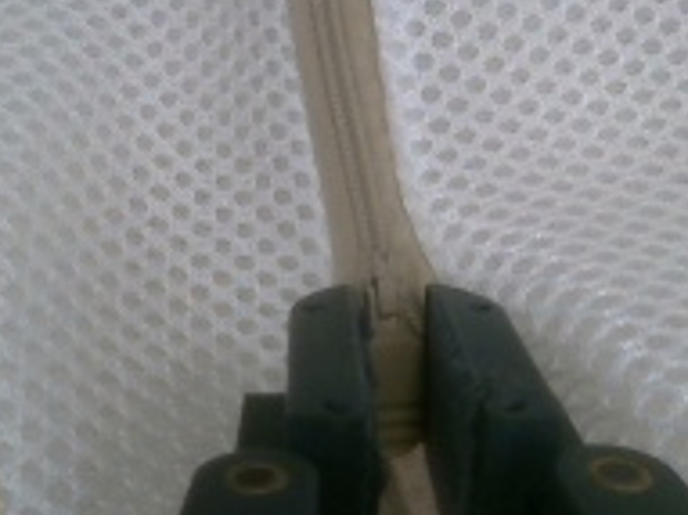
depth to point (x=34, y=232) ... 10.0 centimeters
camera depth of point (x=484, y=415) ... 7.1 centimeters
point (x=120, y=91) camera distance ... 11.3 centimeters
viewer distance to point (x=657, y=448) ... 9.1 centimeters
camera-to-point (x=455, y=243) distance ... 10.1 centimeters
